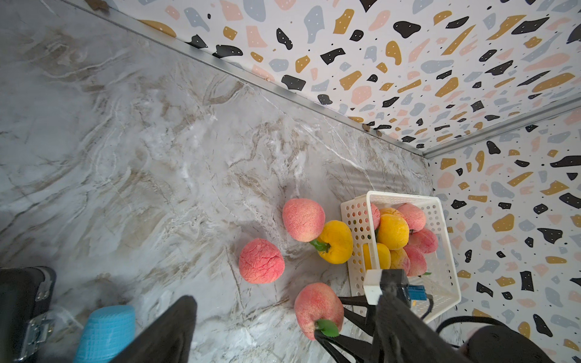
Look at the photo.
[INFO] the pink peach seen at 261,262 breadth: 6.3 cm
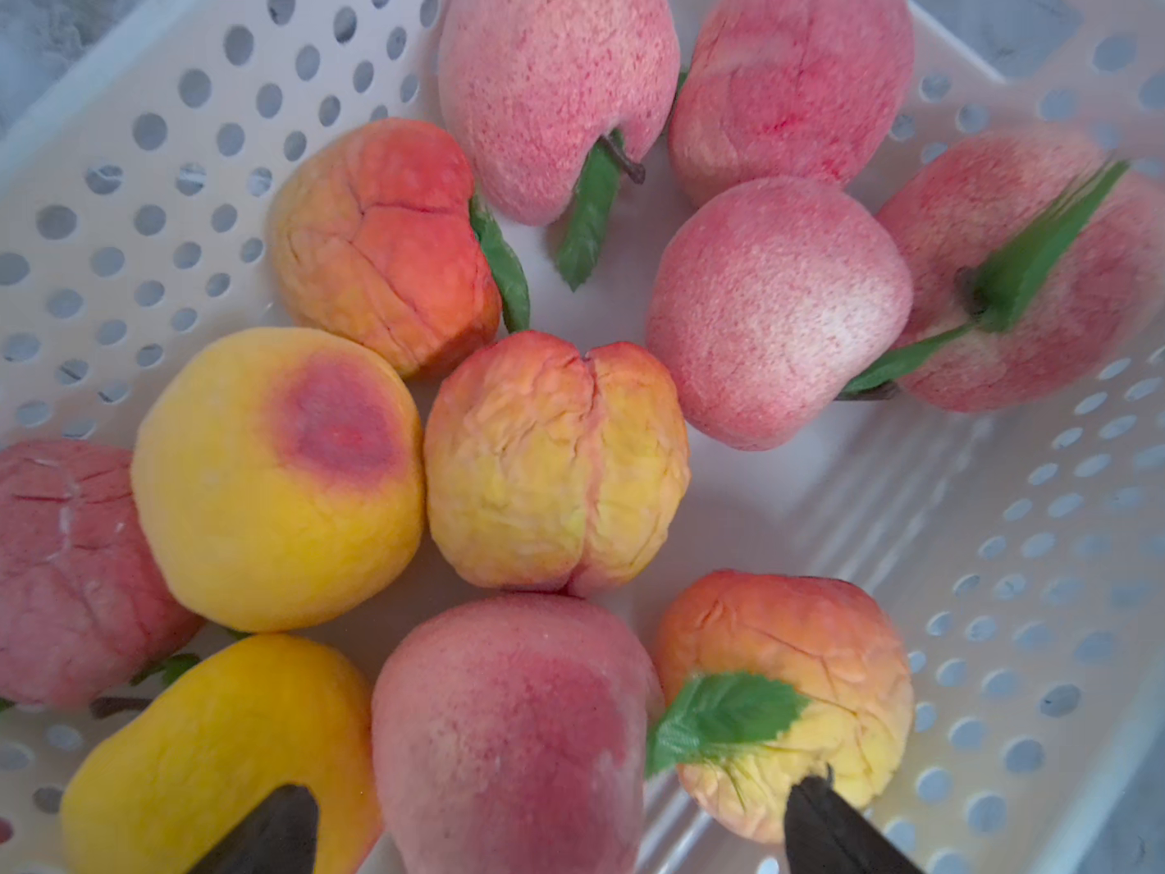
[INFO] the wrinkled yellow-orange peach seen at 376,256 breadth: 5.0 cm
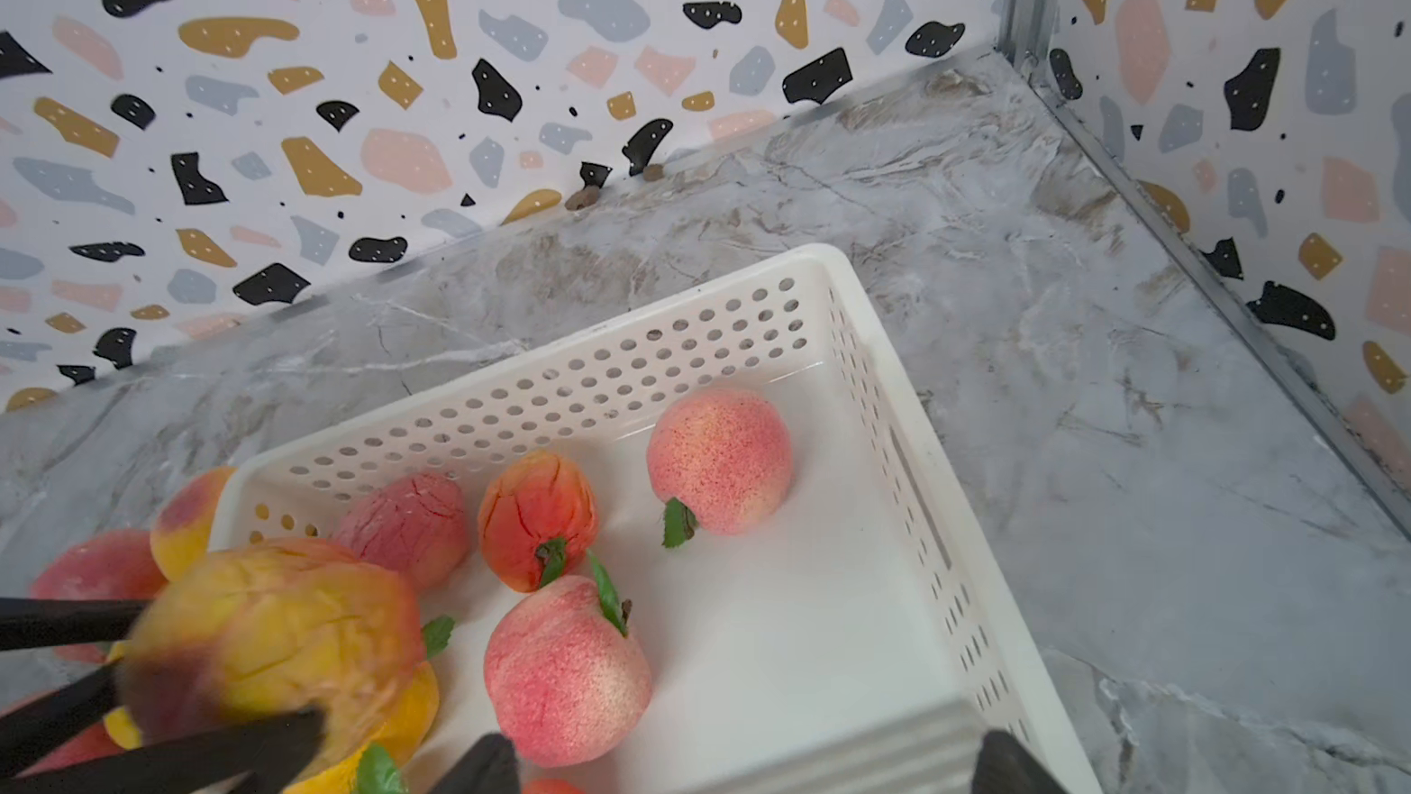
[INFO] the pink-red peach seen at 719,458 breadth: 7.0 cm
